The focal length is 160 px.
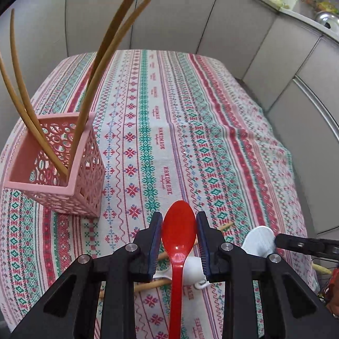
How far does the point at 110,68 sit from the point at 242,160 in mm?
400

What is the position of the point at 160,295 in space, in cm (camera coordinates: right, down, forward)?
(-1.3, 14.8, 14.7)

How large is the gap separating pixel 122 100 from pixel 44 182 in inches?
8.56

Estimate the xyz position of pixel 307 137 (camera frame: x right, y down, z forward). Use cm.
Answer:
(64.9, -16.2, 54.2)

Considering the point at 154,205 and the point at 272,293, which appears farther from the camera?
the point at 154,205

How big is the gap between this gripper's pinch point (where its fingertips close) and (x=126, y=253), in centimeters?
6.6

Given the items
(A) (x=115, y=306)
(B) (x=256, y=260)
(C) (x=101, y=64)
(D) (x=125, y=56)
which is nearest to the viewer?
(A) (x=115, y=306)

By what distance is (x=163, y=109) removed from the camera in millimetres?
296

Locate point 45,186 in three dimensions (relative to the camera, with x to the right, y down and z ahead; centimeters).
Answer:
(-8.9, 1.0, 8.9)

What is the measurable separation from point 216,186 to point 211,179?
0.50 inches

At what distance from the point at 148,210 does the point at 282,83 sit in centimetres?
95.0

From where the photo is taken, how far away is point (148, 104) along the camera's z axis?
29.6cm

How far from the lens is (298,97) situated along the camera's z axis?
0.55 m

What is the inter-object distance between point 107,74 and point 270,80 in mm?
908

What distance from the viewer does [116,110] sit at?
277 mm

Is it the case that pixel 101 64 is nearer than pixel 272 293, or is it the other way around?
pixel 272 293

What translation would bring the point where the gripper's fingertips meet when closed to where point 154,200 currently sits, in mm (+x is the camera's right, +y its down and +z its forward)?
(-28, 0, 75)

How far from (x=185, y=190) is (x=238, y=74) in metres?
1.15

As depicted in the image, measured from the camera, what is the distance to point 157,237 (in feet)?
0.30

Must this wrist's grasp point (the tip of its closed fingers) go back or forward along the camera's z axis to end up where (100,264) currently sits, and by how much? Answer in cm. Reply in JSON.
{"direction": "back", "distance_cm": 6.2}

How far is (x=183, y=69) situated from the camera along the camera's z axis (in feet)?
1.31

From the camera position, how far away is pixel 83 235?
0.17 m

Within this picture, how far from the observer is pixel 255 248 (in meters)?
0.19

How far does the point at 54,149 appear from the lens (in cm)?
15.8

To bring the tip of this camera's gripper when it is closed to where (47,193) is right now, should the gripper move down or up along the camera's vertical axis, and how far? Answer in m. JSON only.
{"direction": "up", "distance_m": 0.025}

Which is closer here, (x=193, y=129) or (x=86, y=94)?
(x=86, y=94)

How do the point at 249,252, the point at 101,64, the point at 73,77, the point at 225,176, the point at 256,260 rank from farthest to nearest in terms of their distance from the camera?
the point at 73,77
the point at 225,176
the point at 249,252
the point at 101,64
the point at 256,260
